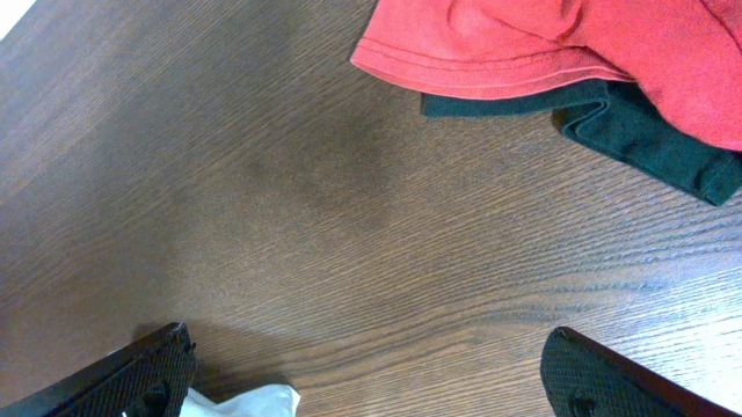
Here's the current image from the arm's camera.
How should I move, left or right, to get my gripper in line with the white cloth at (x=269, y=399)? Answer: Left
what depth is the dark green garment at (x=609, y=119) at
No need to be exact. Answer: 7 inches
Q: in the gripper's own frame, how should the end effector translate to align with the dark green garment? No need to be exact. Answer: Right by 5 inches and up by 1 inch
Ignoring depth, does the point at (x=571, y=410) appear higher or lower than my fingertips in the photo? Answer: Lower
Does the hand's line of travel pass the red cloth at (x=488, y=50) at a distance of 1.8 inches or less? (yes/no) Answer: No
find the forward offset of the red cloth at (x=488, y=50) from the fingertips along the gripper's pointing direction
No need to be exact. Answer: 6 inches
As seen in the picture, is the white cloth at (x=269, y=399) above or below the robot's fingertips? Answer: Below
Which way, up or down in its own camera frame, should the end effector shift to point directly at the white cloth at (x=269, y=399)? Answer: Down
